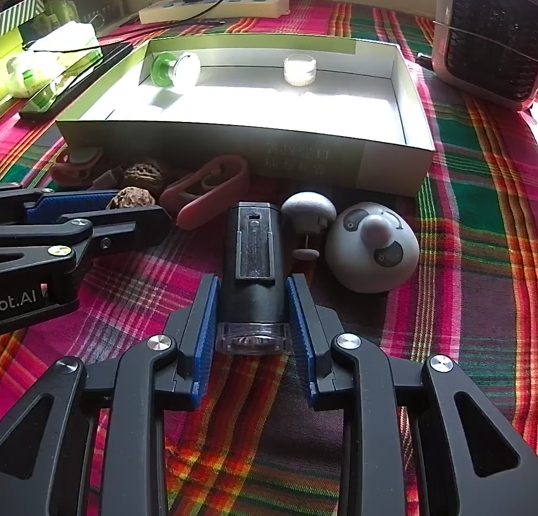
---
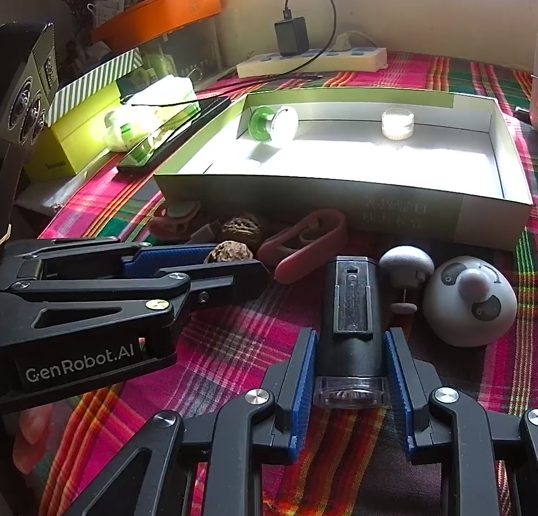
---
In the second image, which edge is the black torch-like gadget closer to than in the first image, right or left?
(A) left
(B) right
B
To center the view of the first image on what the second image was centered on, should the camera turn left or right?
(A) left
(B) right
A
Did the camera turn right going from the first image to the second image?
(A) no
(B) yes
A
